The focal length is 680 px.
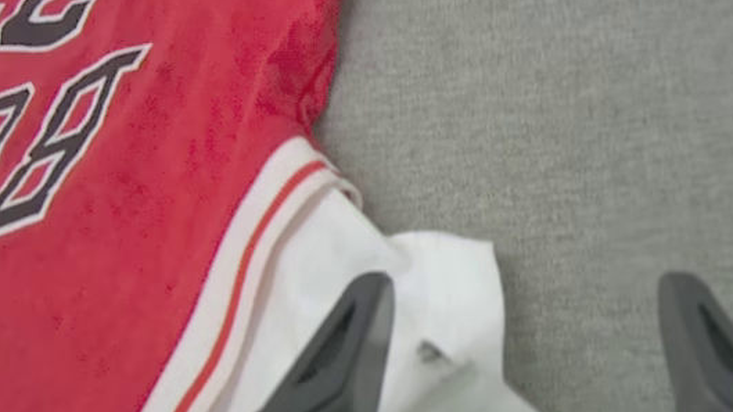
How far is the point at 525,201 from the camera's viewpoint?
0.16 meters

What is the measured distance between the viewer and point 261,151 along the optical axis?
7.34 inches

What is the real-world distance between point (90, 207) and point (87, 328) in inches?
1.47

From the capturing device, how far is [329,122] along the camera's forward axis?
0.651 feet

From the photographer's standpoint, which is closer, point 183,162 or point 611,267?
point 611,267

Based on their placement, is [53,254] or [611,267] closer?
[611,267]

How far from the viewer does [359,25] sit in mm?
215

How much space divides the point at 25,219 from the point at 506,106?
0.14 m

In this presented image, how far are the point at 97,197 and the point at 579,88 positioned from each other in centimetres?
14.1

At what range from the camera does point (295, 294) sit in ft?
0.53

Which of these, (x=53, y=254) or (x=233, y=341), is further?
(x=53, y=254)

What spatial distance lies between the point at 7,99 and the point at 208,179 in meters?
0.10

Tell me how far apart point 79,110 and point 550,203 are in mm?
155

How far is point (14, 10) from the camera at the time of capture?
0.28 meters

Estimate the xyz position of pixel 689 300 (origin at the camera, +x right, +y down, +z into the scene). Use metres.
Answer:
(0.045, 0.013, 0.088)

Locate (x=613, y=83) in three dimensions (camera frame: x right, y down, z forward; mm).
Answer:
(64, -33, 171)

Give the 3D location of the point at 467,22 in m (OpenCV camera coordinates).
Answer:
(0.030, -0.054, 0.199)

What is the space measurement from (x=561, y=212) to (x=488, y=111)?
38mm

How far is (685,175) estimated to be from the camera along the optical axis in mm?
151

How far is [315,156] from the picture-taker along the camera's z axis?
17.6 cm

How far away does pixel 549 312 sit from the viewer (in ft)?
0.49
